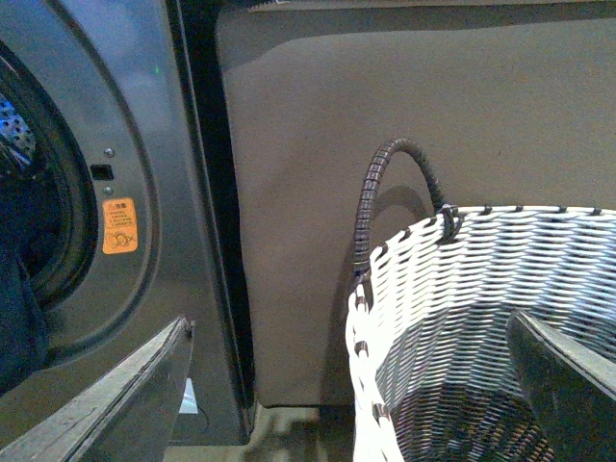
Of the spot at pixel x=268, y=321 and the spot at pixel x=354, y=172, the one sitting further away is the spot at pixel x=268, y=321.
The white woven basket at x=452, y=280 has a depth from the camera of 32.7 cm.
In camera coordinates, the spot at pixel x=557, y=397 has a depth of 7.8 cm.
